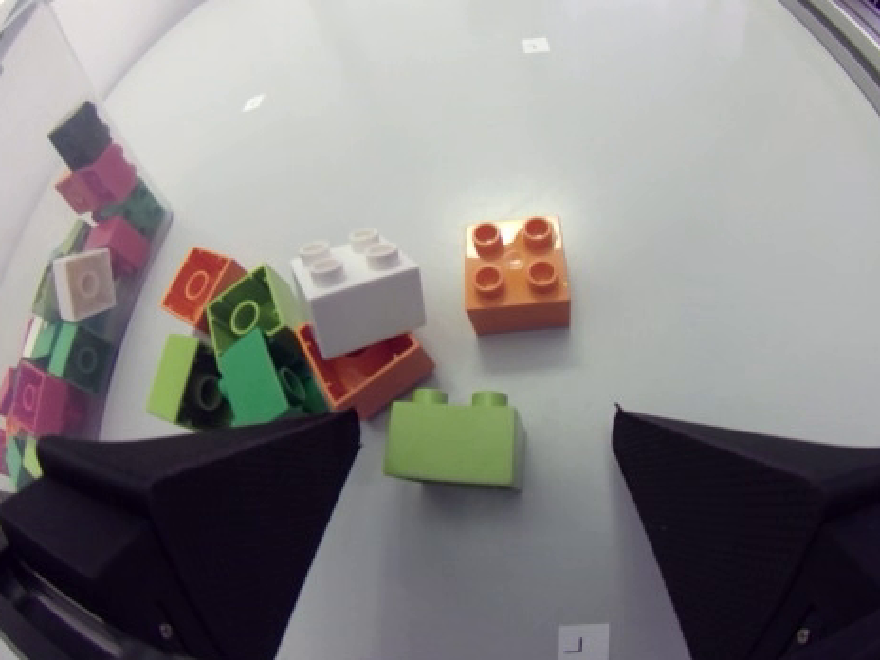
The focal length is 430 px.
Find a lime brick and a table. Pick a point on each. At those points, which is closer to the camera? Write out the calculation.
Lime brick: pixel (456, 440), depth: about 9.8 cm
Table: pixel (751, 226), depth: about 14.5 cm
Compare the depths: 9.8 < 14.5
Closer: lime brick
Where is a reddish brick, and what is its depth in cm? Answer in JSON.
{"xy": [370, 370], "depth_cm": 12.6}
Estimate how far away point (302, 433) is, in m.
0.080
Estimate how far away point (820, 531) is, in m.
0.037
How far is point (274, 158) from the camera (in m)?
0.210
